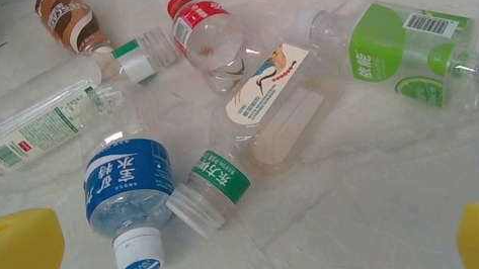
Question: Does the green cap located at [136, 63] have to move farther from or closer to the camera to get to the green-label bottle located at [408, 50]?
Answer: closer

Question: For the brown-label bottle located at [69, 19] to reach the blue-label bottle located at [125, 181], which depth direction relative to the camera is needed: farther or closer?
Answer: closer

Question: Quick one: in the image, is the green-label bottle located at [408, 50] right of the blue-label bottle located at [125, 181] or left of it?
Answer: right

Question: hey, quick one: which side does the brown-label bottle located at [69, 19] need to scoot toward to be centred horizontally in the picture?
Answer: right

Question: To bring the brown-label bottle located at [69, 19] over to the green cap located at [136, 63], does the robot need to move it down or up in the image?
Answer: down

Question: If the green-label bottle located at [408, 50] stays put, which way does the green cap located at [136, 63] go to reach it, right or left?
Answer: right

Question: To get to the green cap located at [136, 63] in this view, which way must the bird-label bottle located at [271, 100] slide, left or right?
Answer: left

